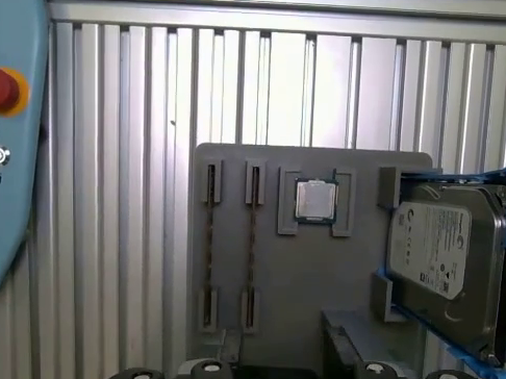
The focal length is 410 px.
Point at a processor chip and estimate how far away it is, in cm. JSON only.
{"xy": [317, 194], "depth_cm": 34.5}
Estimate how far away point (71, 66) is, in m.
0.346
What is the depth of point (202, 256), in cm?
35.8
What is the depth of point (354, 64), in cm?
35.2
